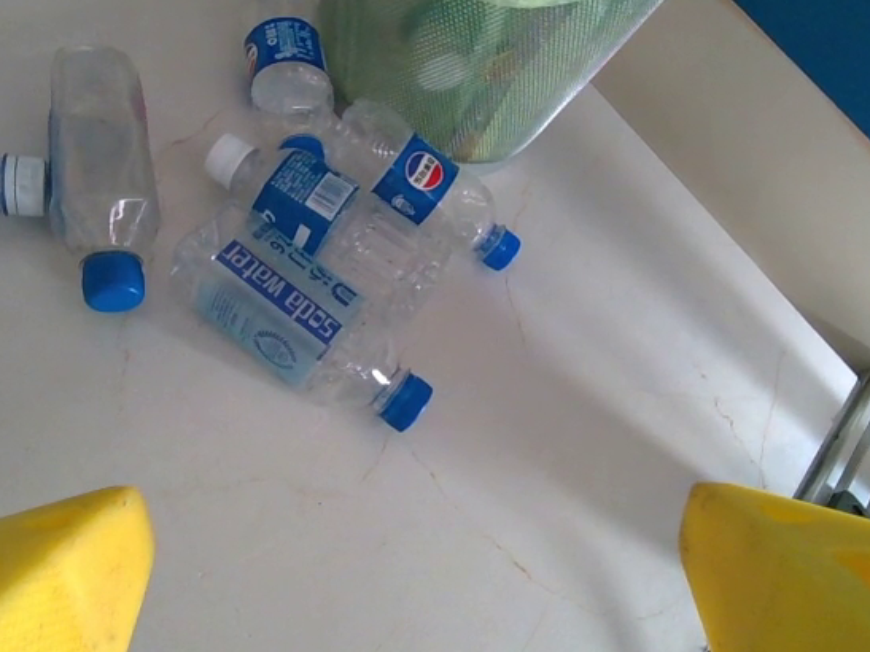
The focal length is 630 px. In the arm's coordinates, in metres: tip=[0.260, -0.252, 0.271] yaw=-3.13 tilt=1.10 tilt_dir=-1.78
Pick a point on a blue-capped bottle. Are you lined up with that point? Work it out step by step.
Blue-capped bottle: pixel (285, 309)
Spot straight below the gripper: (197, 647)
Gap right in the image: about 0.011 m
Gap up in the image: about 0.153 m
Image right, in the arm's axes = (cos(yaw), sin(yaw)) = (cos(-3.13), sin(-3.13)) = (-1.000, -0.012)
Image up, in the arm's axes = (-sin(yaw), cos(yaw)) = (0.012, -1.000)
Move = gap right * image right + gap up * image up = 0.011 * (-1.000, -0.012) + 0.153 * (0.012, -1.000) = (-0.009, -0.153) m
Target = tip + move = (0.260, -0.252) + (-0.009, -0.153) = (0.251, -0.405) m
Distance to move = sqrt((-0.009)^2 + (-0.153)^2) = 0.153 m
Lined up (within 0.02 m)? 0.153 >= 0.02, so no
